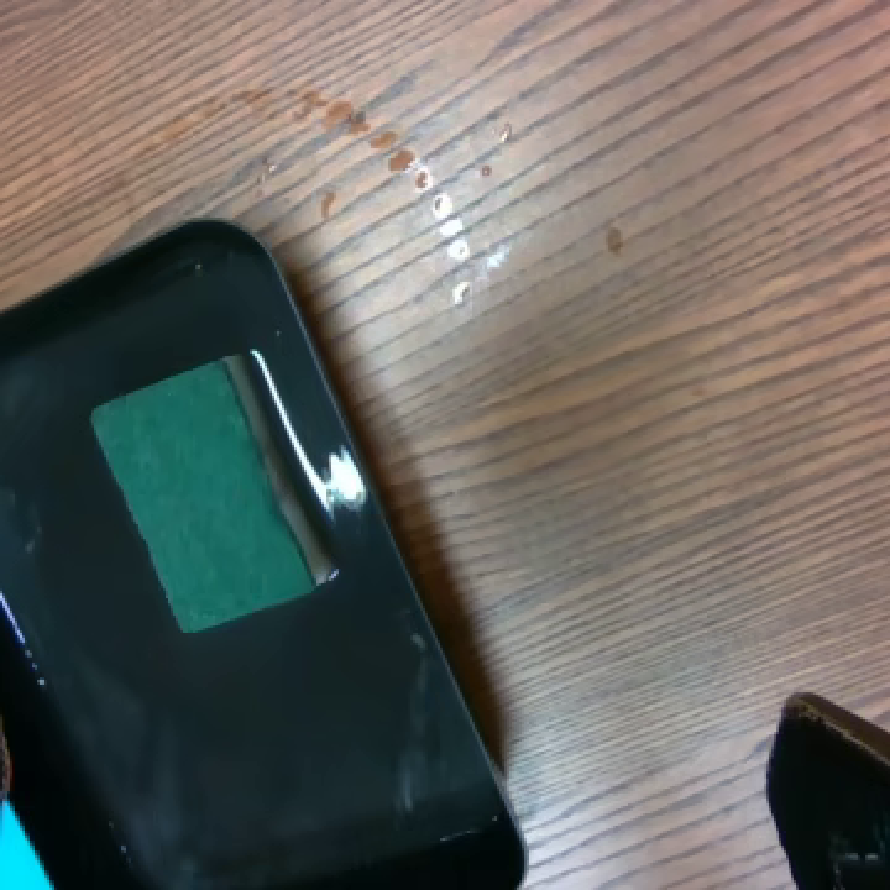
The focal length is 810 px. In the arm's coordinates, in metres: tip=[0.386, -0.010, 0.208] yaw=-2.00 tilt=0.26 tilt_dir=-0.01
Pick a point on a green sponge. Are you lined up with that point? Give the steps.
Green sponge: pixel (174, 431)
Going straight down, the gripper lands at: (447, 426)
Offset right in the picture ≈ -0.095 m
Offset up in the picture ≈ 0.001 m
Picture right, in the arm's axes = (cos(yaw), sin(yaw)) = (cos(-2.00), sin(-2.00)) = (-0.416, -0.909)
Picture up, in the arm's axes = (-sin(yaw), cos(yaw)) = (0.909, -0.416)
Move = offset right × picture right + offset up × picture up = -0.095 × (-0.416, -0.909) + 0.001 × (0.909, -0.416) = (0.040, 0.086) m
New position = tip + move = (0.386, -0.010) + (0.040, 0.086) = (0.426, 0.076) m
Distance to move = √(0.040² + 0.086²) = 0.095 m
Lined up (within 0.02 m)? 0.095 ≥ 0.02, so no
